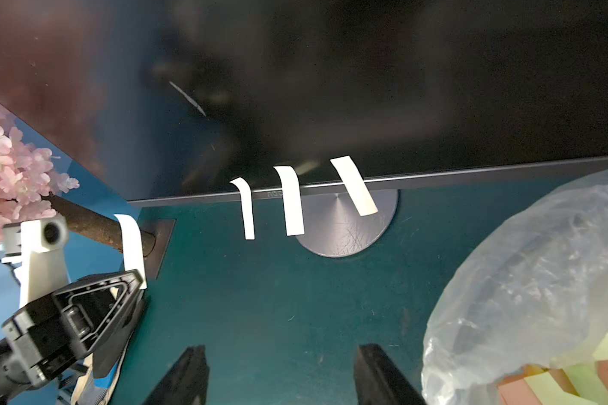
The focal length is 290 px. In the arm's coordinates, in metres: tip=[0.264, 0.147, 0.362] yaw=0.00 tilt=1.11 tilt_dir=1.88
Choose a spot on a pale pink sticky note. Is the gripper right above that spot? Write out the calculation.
Pale pink sticky note: at (516, 391)
Going straight down, the gripper lands at: (426, 389)
Error right in the picture ≈ 0.080 m
Error up in the picture ≈ -0.005 m
Picture right, in the arm's axes = (cos(yaw), sin(yaw)) = (cos(0.00), sin(0.00)) = (1.000, 0.000)
Picture up, in the arm's axes = (-sin(yaw), cos(yaw)) = (0.000, 1.000)
Move = error right × picture right + error up × picture up = 0.080 × (1.000, 0.000) + (-0.005) × (0.000, 1.000) = (0.080, -0.005) m
New position = tip + move = (0.264, 0.147) + (0.080, -0.005) = (0.344, 0.142) m
Length of the move = √(0.080² + (-0.005)²) = 0.080 m
Lined up (within 0.02 m)? 0.080 ≥ 0.02, so no
